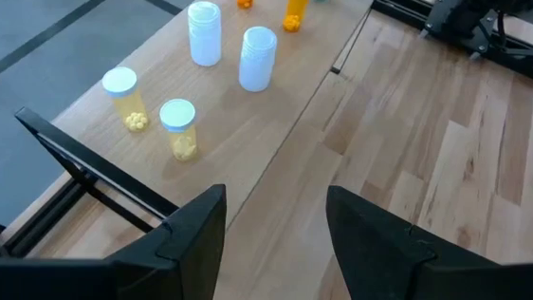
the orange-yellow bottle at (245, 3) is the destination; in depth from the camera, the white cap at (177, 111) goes farther
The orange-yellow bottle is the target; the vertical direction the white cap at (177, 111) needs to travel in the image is up.
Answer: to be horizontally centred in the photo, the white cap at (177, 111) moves right.
